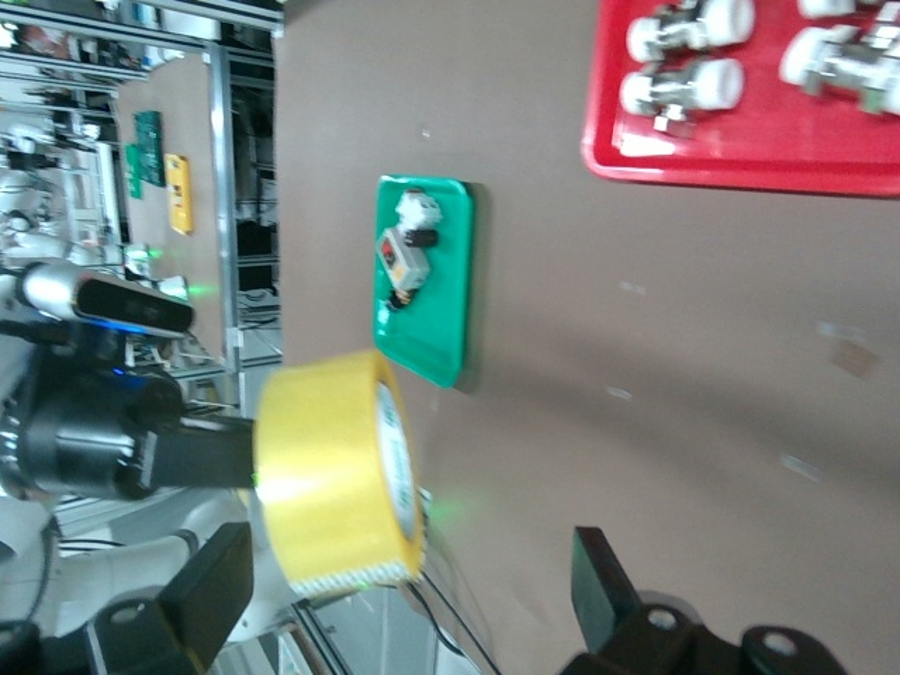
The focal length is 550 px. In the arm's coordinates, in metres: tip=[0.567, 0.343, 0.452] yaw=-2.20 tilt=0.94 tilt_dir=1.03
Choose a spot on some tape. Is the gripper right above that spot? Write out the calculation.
Tape: pixel (335, 477)
Spot straight below the gripper: (892, 343)
Offset right in the picture ≈ -0.095 m
Offset up in the picture ≈ -0.019 m
Picture right, in the arm's axes = (cos(yaw), sin(yaw)) = (cos(-2.20), sin(-2.20)) = (-0.589, -0.808)
Picture up, in the arm's axes = (-sin(yaw), cos(yaw)) = (0.808, -0.589)
Move = offset right * picture right + offset up * picture up = -0.095 * (-0.589, -0.808) + (-0.019) * (0.808, -0.589) = (0.041, 0.088) m
Target = tip + move = (0.567, 0.343) + (0.041, 0.088) = (0.608, 0.431) m
Length of the move = sqrt(0.041^2 + 0.088^2) = 0.097 m
Lined up (within 0.02 m)? 0.097 >= 0.02, so no
